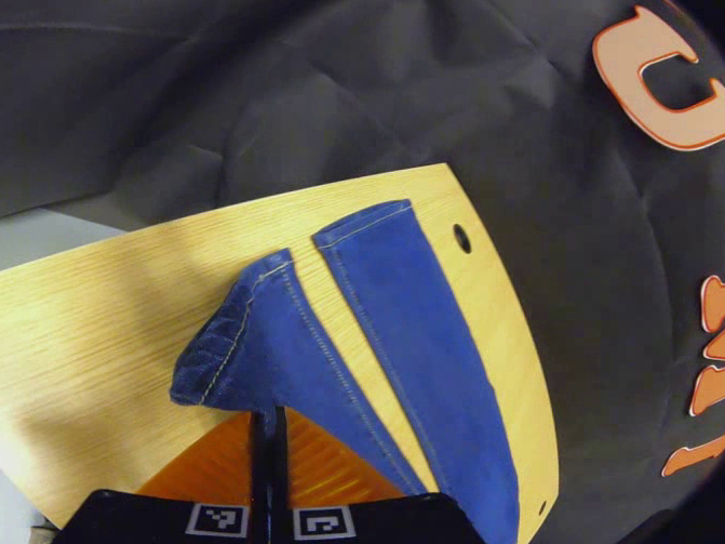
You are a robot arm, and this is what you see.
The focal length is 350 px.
- Quick one: depth of the point at (x=148, y=385)? Reply in plain English.
- 172 millimetres.
- What's the distance to the point at (x=414, y=332) from the camera position? Reply in plain English.
- That's 396 millimetres.
- the depth at the point at (x=70, y=185)? Reply in plain English.
- I'd say 621 millimetres.
- Kindly provide the distance between the point at (x=21, y=396) and the point at (x=70, y=185). Reply in plain English.
- Straight line: 822 millimetres.
